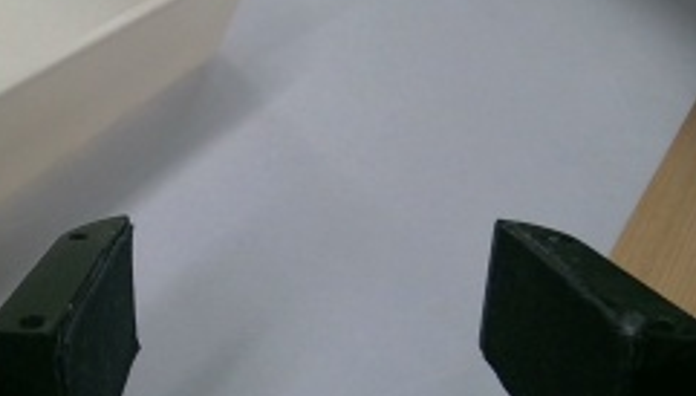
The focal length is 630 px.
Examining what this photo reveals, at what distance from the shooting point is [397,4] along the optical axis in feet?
0.903

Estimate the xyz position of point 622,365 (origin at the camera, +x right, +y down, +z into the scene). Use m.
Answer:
(0.032, 0.020, 0.078)

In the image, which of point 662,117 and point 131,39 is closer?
point 131,39

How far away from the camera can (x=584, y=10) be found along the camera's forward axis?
0.329 meters

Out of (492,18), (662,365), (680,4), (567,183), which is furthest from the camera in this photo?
(680,4)

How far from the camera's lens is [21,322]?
0.217 ft

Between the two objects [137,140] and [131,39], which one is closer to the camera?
[131,39]

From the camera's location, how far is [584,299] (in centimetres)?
8.6

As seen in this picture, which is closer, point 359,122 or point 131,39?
point 131,39

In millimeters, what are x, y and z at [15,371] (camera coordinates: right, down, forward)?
(-37, 19, 64)

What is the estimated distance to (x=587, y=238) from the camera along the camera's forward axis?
0.770 feet

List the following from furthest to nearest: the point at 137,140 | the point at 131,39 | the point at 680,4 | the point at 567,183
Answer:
the point at 680,4
the point at 567,183
the point at 137,140
the point at 131,39

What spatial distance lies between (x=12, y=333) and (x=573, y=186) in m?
0.221

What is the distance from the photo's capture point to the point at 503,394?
0.599ft

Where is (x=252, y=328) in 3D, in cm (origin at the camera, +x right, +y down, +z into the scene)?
(-2.6, 3.5, 16.3)

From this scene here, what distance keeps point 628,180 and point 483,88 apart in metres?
0.066

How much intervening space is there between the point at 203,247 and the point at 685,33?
0.959 feet

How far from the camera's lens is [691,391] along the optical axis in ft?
0.256

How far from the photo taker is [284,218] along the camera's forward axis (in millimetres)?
188

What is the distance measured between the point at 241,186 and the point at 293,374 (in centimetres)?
6.0

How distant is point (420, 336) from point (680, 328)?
0.110m

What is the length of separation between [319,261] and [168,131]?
2.41 inches

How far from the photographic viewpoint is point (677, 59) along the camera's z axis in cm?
33.5
